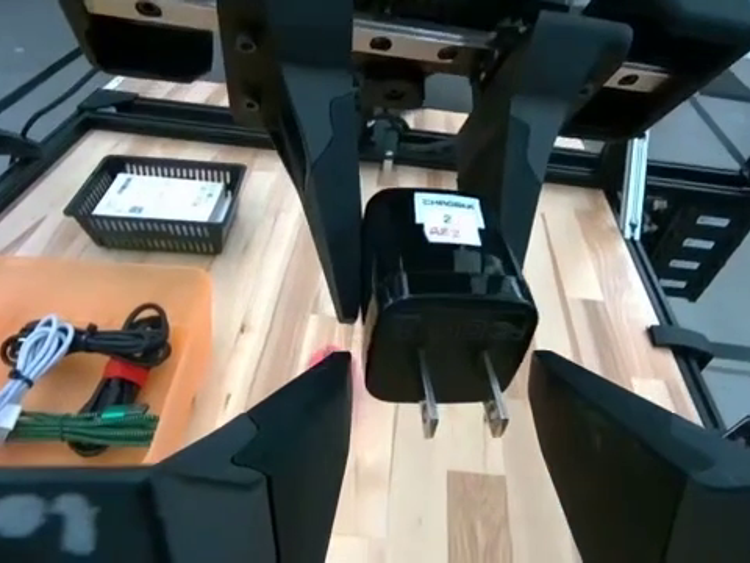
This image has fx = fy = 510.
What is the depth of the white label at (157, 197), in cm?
51.8
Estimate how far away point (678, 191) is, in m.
0.706
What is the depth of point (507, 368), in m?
0.103
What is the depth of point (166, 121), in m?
0.712
